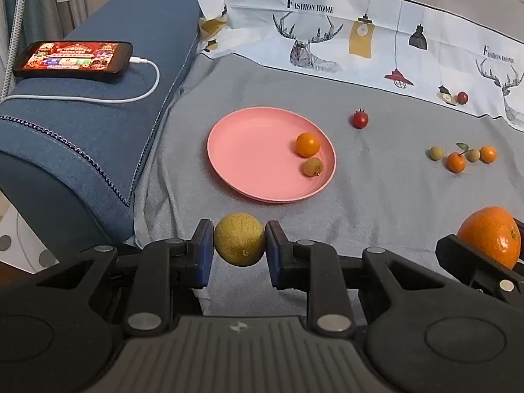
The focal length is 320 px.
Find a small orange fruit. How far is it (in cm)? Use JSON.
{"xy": [307, 144], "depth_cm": 49.7}
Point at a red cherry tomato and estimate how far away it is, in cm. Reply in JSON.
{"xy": [359, 119], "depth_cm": 58.0}
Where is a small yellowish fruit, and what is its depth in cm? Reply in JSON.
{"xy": [313, 166], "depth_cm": 47.6}
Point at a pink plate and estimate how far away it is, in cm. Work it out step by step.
Location: (250, 155)
Edges: (206, 140), (335, 169)
Size in the image = √((335 - 206)² + (169 - 140)²) = 132 px
True size ≈ 20.1 cm
Depth = focal length · true size / size in the image = 320 · 20.1 / 132 = 48.7 cm
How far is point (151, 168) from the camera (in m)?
0.44
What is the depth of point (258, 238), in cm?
13.3
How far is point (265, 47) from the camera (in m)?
0.75
